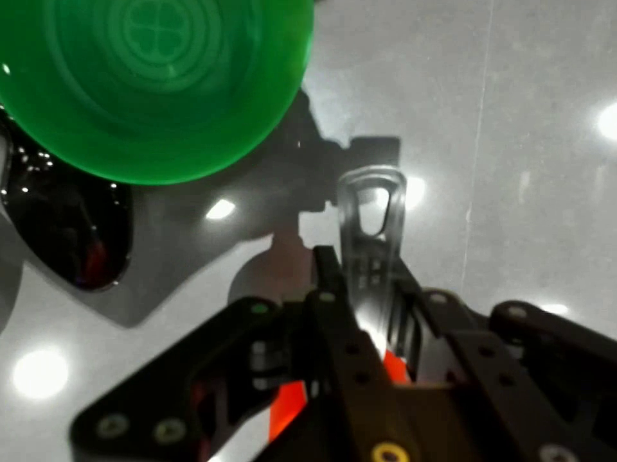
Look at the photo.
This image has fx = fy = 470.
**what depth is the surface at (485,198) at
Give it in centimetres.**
26.7 cm

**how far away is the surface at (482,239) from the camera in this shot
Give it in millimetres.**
275 mm

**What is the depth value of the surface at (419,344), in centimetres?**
12.9 cm

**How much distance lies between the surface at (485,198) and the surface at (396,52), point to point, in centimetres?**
9.5 cm

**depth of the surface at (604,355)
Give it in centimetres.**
10.9 cm

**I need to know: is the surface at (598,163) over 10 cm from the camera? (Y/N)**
Y

